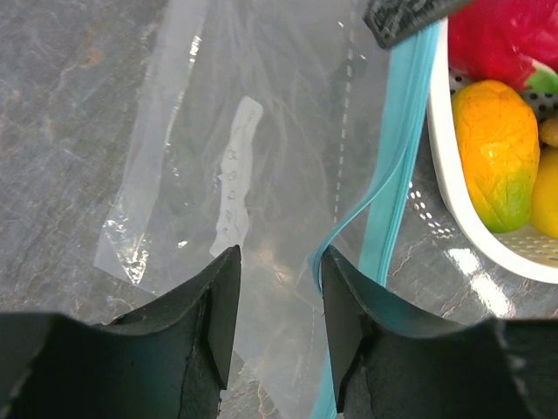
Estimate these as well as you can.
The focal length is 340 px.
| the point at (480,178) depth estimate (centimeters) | 23.4 |
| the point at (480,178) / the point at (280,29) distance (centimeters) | 20.7 |
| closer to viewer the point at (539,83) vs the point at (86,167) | point at (539,83) |
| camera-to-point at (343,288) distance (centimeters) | 10.1 |
